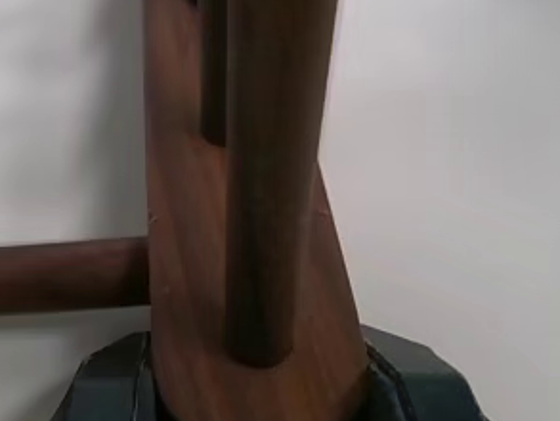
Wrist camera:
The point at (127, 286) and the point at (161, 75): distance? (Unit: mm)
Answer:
35
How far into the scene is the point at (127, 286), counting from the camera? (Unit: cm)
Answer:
10.0
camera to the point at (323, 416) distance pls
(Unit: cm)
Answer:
7.8
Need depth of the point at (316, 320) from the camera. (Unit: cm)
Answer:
8.6
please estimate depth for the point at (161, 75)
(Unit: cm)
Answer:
11.7
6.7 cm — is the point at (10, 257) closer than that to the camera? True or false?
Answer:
False.
